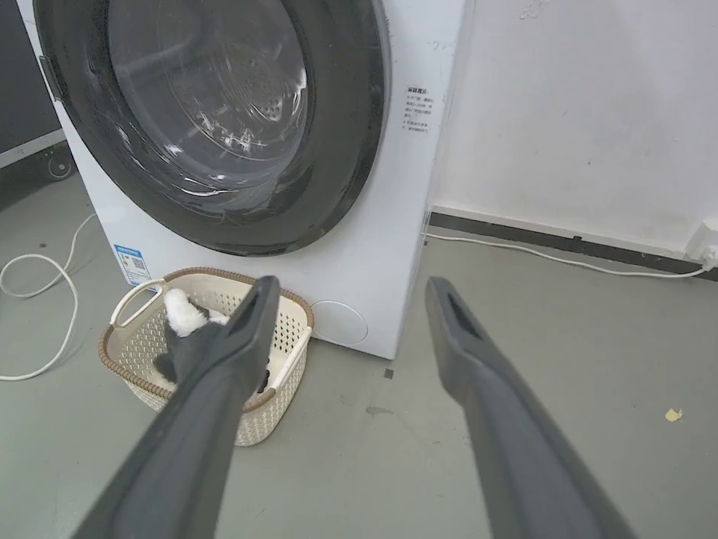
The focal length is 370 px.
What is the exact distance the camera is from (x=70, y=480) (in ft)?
1.673

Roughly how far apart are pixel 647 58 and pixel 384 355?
796 millimetres

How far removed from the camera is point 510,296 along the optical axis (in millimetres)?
890

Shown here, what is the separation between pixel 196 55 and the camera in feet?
1.576

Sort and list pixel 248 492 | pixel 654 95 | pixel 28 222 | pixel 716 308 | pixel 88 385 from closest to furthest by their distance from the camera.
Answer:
pixel 248 492
pixel 88 385
pixel 654 95
pixel 716 308
pixel 28 222

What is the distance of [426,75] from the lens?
1.260 ft

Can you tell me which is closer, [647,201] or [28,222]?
[647,201]

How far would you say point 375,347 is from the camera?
67.6cm

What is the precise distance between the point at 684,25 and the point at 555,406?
0.762m

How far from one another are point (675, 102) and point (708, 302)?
19.34 inches

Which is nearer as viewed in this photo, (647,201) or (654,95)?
(654,95)

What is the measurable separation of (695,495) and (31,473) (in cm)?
100.9

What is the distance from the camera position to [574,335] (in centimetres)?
80.9

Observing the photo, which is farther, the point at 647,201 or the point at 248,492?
the point at 647,201

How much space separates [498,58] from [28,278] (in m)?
1.214

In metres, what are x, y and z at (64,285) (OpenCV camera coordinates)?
(-0.693, 0.038, 0.823)

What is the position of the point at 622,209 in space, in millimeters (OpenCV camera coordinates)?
(658, -151, 933)

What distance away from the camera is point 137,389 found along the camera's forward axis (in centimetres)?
51.8

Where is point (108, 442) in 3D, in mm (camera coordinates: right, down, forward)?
(-398, 274, 557)

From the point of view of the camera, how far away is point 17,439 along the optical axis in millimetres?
548

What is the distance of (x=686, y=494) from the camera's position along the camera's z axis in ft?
1.833

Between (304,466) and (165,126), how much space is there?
566 mm

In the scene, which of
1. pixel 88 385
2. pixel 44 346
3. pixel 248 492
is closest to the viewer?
pixel 248 492
